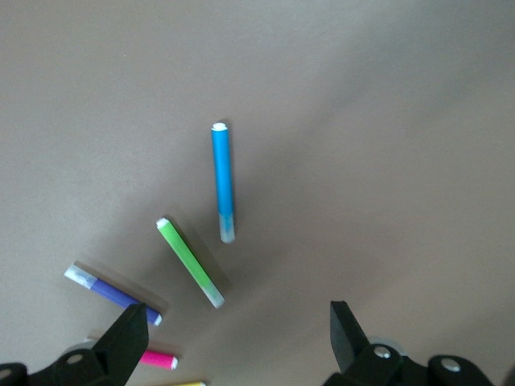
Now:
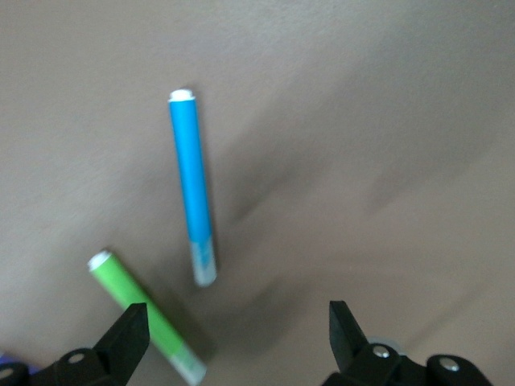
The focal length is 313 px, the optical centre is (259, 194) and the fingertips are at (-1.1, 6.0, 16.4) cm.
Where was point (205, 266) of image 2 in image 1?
[228, 231]
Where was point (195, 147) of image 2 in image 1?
[225, 160]
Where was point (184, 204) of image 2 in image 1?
[217, 191]
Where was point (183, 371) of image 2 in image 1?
[210, 297]
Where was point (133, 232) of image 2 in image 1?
[181, 202]
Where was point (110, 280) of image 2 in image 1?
[167, 236]
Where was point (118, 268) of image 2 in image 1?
[172, 229]
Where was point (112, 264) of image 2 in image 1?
[169, 226]
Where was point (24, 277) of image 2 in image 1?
[115, 230]
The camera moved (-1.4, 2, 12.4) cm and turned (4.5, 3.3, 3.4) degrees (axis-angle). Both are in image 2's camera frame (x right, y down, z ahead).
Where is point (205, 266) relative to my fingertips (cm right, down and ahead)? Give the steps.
Same point in image 1: (228, 231)
Lens distortion: small
With the camera's turn undone = (228, 231) rotated by (-4.5, -3.3, -3.4) degrees = (212, 259)
Parallax in x = 212 - 205 = 7 px, too small to triangulate
Estimated depth ≈ 22.5 cm
Right of the camera = (x - centre x) * depth / focal length = (205 - 259) * 22.5 / 313 = -3.9 cm
Down from the camera = (y - centre y) * depth / focal length = (266 - 194) * 22.5 / 313 = 5.2 cm
Offset = (right, down, depth) - fingertips = (-3.9, 5.2, 22.5) - (-1.1, 6.0, 16.4) = (-2.8, -0.8, 6.1) cm
Between the fingers? no
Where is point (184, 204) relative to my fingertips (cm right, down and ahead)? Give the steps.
Same point in image 1: (217, 191)
Lens distortion: small
With the camera's turn undone = (217, 191) rotated by (-4.5, -3.3, -3.4) degrees = (199, 219)
Parallax in x = 199 - 184 = 15 px
Pixels from centre = 199 - 259 = -60 px
Depth = (focal length * move right - pixels from centre * move ahead) / parallax = (313 * (-1.4) - (-60) * 12.4) / 15 = (-438.2 - (-744)) / 15 = 305.8 / 15 = 20.4 cm
Right of the camera = (x - centre x) * depth / focal length = (184 - 259) * 20.4 / 313 = -4.9 cm
Down from the camera = (y - centre y) * depth / focal length = (204 - 194) * 20.4 / 313 = 0.7 cm
Offset = (right, down, depth) - fingertips = (-4.9, 0.7, 20.4) - (-1.1, 6.0, 16.4) = (-3.8, -5.3, 4.0) cm
Between the fingers? no
